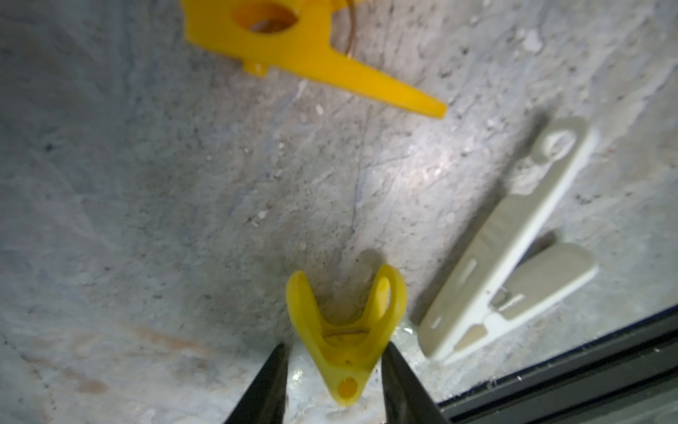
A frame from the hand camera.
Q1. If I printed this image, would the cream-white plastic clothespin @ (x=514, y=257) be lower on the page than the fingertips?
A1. no

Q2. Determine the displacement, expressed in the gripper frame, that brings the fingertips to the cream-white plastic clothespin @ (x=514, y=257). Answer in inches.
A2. right by 2.0 inches, then up by 1.9 inches, then back by 0.3 inches

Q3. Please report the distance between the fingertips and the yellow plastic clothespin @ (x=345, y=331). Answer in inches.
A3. 0.6 inches

